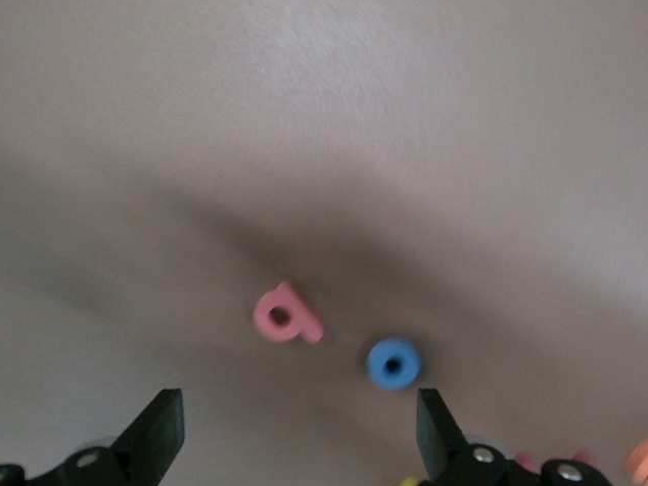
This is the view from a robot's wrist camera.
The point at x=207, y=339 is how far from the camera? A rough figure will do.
About 20 centimeters
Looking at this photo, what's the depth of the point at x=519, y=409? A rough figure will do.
About 21 centimeters
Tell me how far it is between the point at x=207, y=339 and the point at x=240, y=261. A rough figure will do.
About 5 centimeters
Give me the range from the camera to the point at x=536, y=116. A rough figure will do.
About 17 centimeters
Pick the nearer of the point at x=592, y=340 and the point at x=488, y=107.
The point at x=488, y=107
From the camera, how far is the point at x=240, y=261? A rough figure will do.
About 19 centimeters
